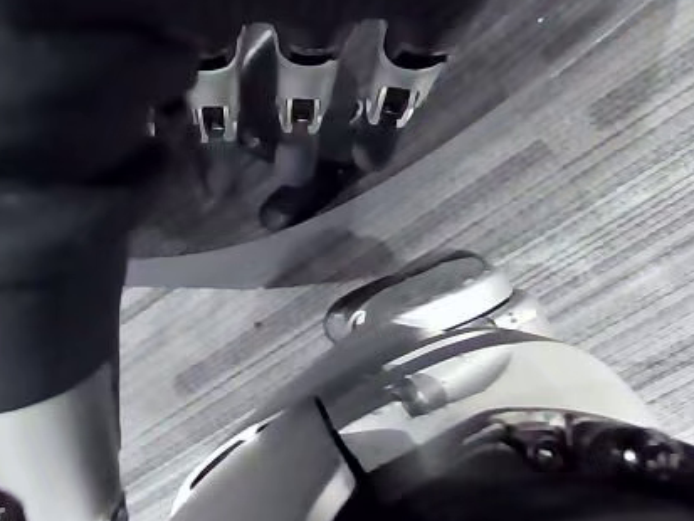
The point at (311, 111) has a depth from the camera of 5.5 inches.
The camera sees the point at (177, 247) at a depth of 7.3 inches.
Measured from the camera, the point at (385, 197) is 24.0 inches away.
